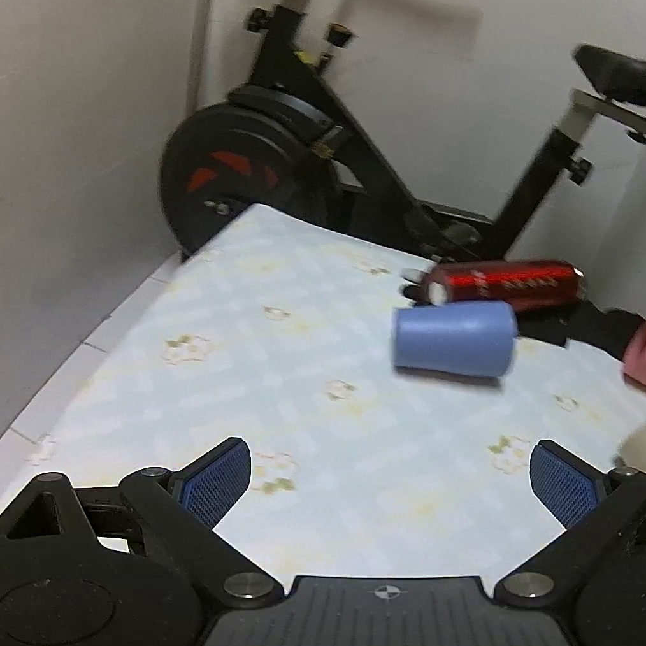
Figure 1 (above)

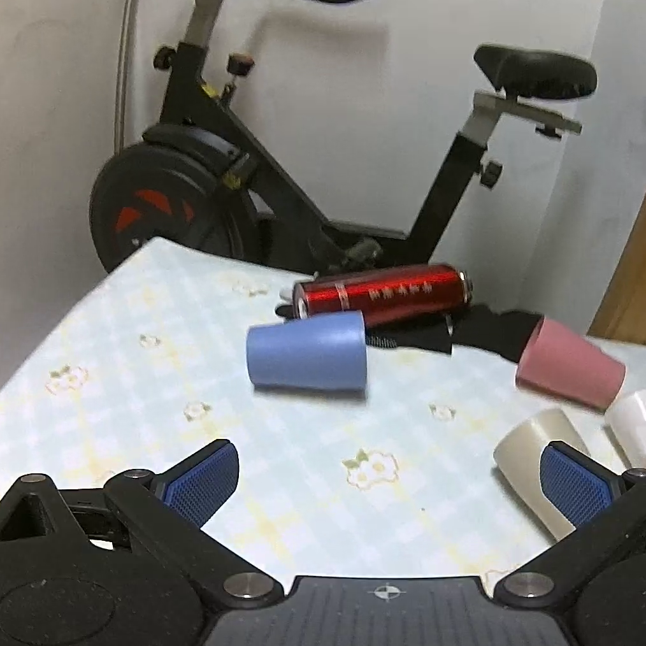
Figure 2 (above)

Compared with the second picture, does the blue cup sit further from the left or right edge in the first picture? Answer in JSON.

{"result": "left"}

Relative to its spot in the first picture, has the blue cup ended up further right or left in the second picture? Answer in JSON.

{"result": "left"}

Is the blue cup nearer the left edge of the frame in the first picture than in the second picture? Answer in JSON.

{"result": "no"}

